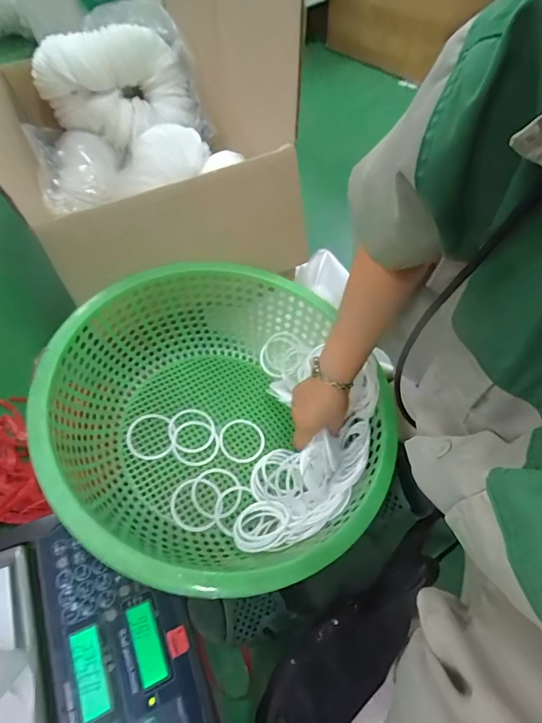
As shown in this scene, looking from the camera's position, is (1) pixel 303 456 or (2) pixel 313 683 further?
(1) pixel 303 456

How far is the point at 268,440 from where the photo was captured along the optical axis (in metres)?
0.603

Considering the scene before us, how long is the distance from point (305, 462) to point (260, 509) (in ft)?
0.315

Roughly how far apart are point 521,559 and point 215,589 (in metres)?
0.285

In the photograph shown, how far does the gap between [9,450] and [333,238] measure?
853 mm

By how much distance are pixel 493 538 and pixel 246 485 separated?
0.406m

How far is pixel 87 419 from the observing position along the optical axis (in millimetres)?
519

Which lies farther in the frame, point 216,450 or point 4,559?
point 216,450

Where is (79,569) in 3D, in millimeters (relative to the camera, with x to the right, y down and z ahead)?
(-216, 234, 441)

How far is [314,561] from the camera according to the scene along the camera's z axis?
39.7 centimetres

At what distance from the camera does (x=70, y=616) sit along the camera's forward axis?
1.341 feet

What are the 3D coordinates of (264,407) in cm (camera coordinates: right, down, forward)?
(-1.1, 7.5, 63.3)

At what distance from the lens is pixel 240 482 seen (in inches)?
21.86

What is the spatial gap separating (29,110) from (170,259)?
54.5cm

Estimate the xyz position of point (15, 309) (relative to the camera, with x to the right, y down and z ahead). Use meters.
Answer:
(-0.691, -0.139, 1.056)

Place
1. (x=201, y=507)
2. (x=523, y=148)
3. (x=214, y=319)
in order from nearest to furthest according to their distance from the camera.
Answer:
(x=523, y=148) < (x=201, y=507) < (x=214, y=319)

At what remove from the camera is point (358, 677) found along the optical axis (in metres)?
0.379

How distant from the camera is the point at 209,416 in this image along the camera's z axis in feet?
1.977

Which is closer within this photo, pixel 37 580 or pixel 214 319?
pixel 37 580

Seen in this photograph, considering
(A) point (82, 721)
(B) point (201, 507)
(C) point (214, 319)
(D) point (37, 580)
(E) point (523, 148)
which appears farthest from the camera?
(C) point (214, 319)

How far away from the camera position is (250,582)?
0.373m

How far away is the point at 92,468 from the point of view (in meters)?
0.497

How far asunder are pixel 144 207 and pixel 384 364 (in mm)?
435
